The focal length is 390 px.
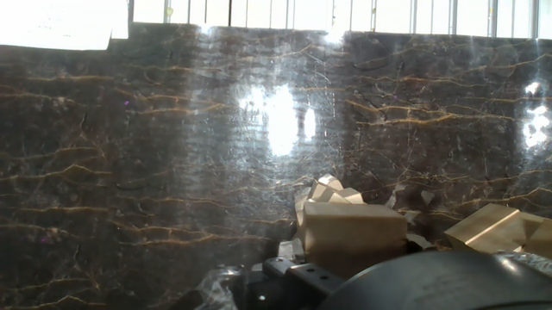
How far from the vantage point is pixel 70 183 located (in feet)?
1.443

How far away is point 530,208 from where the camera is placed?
43.1 centimetres

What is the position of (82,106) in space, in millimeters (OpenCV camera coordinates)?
(-223, -57, 440)

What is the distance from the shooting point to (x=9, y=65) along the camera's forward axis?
17.36 inches

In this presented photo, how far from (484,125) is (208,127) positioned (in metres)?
0.305

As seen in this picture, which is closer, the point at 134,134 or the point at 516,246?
the point at 516,246

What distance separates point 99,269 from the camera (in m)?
0.439

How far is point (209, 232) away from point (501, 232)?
293mm

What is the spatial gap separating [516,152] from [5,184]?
57.0cm

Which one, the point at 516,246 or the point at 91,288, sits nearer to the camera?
the point at 516,246

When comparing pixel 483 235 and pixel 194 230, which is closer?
pixel 483 235

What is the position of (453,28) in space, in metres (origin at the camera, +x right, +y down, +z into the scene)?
(0.190, -0.143, 0.434)

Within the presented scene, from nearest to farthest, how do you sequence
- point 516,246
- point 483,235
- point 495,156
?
point 516,246
point 483,235
point 495,156

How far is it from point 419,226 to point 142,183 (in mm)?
311

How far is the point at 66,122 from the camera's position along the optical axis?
1.444ft

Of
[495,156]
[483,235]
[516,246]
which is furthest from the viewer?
[495,156]

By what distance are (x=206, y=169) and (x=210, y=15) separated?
0.173 m

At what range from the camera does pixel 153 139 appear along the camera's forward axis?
438mm

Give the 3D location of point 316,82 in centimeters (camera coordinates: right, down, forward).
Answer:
(3.8, -8.4, 43.6)

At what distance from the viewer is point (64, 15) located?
44.0cm

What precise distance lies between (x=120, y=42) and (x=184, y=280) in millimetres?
276

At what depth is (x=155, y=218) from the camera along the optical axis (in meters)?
0.438

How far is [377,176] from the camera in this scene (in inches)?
17.07
